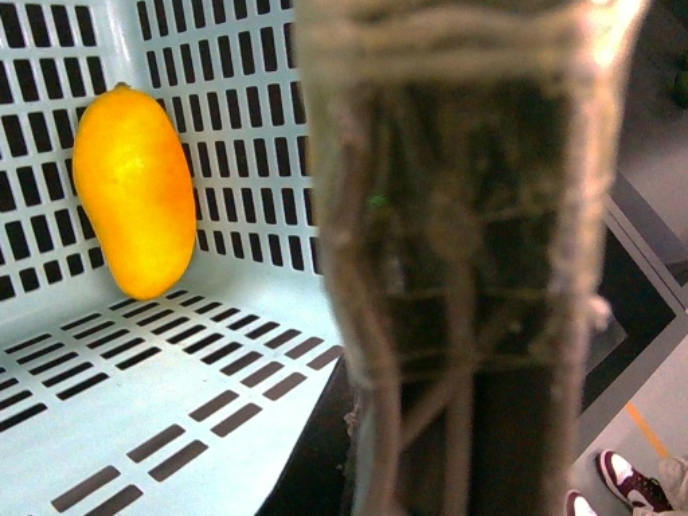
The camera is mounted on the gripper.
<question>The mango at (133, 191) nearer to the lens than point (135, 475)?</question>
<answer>no</answer>
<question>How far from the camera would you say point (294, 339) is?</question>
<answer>The distance between the camera and point (294, 339) comes out to 26.4 cm.</answer>
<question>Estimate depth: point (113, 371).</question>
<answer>Point (113, 371) lies at roughly 24.2 cm from the camera.</answer>
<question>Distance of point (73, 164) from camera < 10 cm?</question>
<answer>no</answer>
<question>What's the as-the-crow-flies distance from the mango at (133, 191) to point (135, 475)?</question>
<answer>The straight-line distance between the mango at (133, 191) and point (135, 475) is 13.9 cm.</answer>
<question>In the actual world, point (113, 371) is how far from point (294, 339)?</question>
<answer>The real-world distance between point (113, 371) and point (294, 339) is approximately 8.6 cm.</answer>
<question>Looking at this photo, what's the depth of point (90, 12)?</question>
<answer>From the lens, point (90, 12) is about 28.4 cm away.</answer>
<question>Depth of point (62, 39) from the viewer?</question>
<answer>As far as I can tell, point (62, 39) is 27.3 cm from the camera.</answer>
